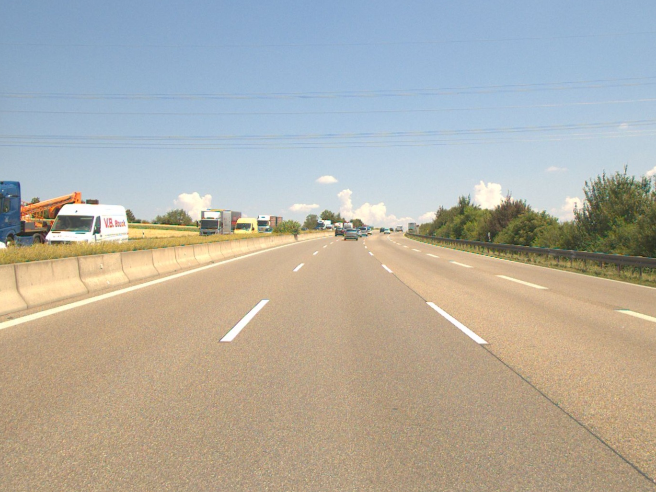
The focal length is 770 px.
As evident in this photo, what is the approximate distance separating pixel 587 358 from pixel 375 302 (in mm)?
7352

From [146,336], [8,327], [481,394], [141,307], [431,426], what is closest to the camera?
[431,426]

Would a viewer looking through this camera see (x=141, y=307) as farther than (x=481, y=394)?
Yes

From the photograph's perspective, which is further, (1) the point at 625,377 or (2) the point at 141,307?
(2) the point at 141,307

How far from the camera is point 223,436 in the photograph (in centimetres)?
578

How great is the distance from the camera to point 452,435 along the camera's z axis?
588 centimetres

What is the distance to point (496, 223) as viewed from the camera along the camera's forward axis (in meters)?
68.0

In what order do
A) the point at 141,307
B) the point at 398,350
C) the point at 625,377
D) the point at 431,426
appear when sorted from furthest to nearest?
the point at 141,307 > the point at 398,350 > the point at 625,377 > the point at 431,426

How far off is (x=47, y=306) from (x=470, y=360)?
9.26 m

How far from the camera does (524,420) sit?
250 inches

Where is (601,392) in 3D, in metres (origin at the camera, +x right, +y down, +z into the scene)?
(2.67, 1.36, 7.49)

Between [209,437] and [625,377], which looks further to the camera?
[625,377]

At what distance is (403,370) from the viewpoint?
8.60 meters

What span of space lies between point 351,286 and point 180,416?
49.3 ft

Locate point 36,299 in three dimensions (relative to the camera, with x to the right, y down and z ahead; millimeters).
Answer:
(-5537, 974, 14931)

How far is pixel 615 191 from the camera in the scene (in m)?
40.9

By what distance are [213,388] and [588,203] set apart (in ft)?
138

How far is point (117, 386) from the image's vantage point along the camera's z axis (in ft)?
24.9

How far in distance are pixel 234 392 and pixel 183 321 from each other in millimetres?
5824

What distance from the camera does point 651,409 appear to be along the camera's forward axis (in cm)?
688

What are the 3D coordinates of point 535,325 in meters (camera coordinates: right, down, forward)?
(3.49, 1.27, 12.93)

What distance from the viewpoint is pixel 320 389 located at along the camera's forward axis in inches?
293

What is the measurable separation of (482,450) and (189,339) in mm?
6258
